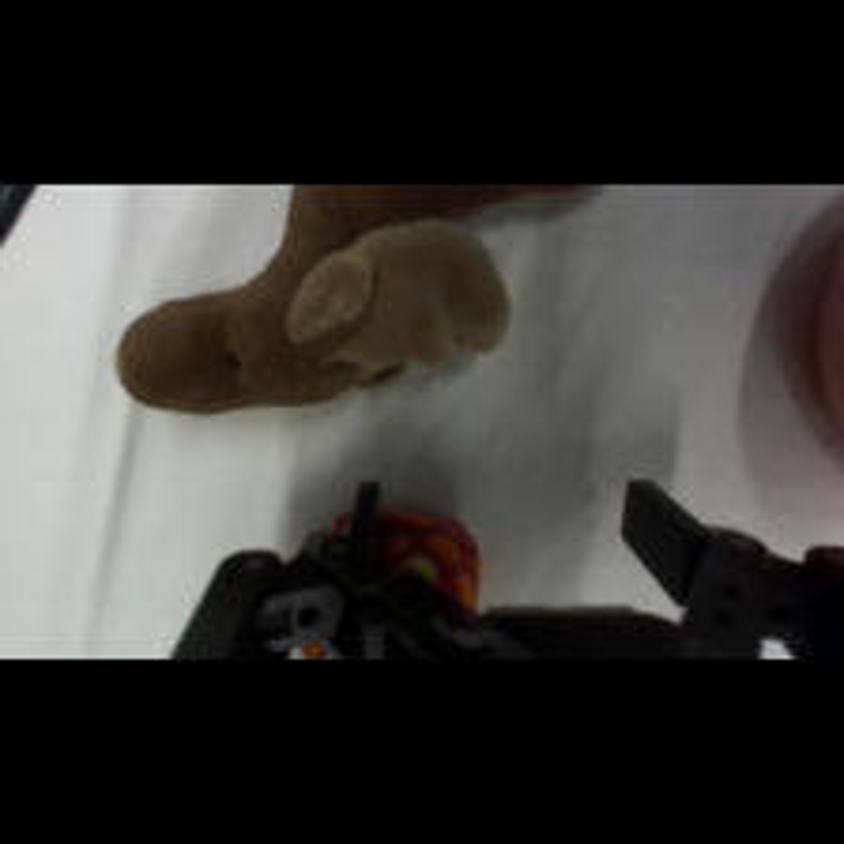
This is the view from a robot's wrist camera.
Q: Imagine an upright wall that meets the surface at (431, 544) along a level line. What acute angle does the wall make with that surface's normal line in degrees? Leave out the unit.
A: 41
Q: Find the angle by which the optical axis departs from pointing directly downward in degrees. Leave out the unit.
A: 6
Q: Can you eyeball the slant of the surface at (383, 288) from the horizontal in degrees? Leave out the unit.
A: 22
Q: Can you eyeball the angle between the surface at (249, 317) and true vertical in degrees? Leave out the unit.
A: 68
